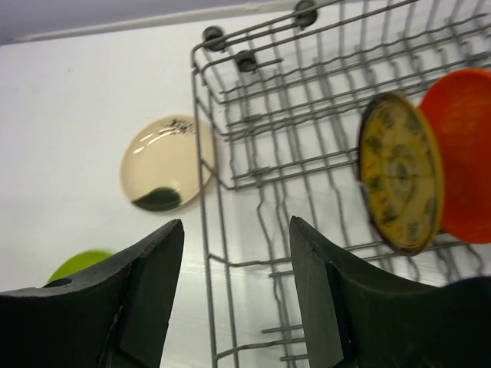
distance, fingertips to the brown gold-patterned plate at pixel <401, 174>	20.2 cm.
the orange plate at pixel <456, 105> along-axis offset from the jaw tips	14.3 cm.
the round cream plate at pixel <159, 164> from gripper fingertips	32.1 cm.
the dish rack at pixel <285, 84> side-to-side offset from the fingertips	Right: 6.2 cm.
the orange plate at pixel <456, 105> L/R of the fingertips	Right.
